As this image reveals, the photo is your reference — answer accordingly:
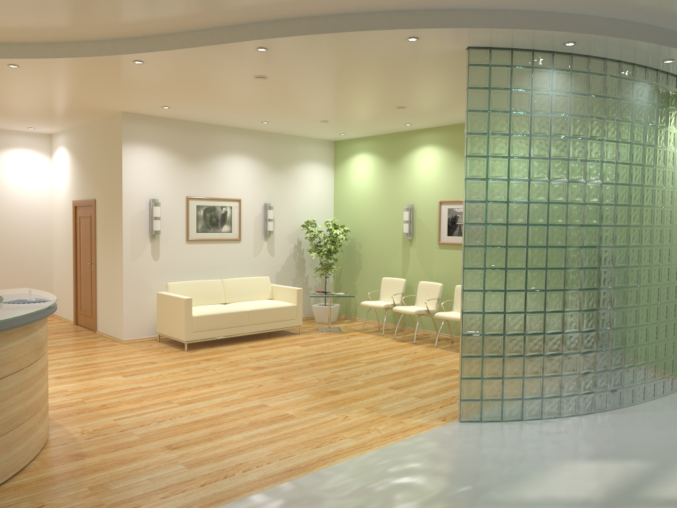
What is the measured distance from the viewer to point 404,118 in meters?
8.68

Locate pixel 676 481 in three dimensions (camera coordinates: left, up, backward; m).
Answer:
(-2.39, -1.61, -4.15)

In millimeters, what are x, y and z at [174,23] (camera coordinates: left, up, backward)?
(1416, 1994, -5074)

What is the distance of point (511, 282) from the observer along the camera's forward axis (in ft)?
17.4

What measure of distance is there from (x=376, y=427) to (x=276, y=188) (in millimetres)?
5947

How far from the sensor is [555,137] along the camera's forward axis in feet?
17.4

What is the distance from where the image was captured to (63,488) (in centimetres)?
392

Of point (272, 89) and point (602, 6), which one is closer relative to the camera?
point (602, 6)

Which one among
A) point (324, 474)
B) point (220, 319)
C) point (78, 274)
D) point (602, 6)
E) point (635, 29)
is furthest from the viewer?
point (78, 274)

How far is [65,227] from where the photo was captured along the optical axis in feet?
33.8

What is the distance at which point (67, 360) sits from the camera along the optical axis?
750 centimetres

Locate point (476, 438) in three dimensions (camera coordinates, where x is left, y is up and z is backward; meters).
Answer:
(-1.16, -1.55, -4.94)

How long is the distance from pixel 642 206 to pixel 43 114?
808 centimetres

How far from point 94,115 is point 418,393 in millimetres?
6232

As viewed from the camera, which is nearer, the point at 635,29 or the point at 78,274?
the point at 635,29

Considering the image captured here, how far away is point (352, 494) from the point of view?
3.88m

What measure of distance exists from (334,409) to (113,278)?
4.71 m

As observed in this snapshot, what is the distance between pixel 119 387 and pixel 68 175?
5.27 metres

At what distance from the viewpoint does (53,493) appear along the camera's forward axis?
3849mm

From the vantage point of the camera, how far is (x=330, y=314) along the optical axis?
9853mm

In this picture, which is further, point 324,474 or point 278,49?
point 278,49

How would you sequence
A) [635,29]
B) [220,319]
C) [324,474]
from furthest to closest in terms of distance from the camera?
[220,319] → [635,29] → [324,474]

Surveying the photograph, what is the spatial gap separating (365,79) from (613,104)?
8.14 ft
